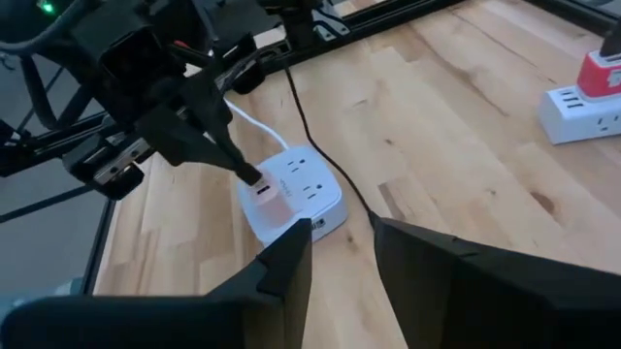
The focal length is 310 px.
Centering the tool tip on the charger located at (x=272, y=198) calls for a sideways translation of 2 inches to the left.
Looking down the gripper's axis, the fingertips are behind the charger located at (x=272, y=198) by 6 inches.
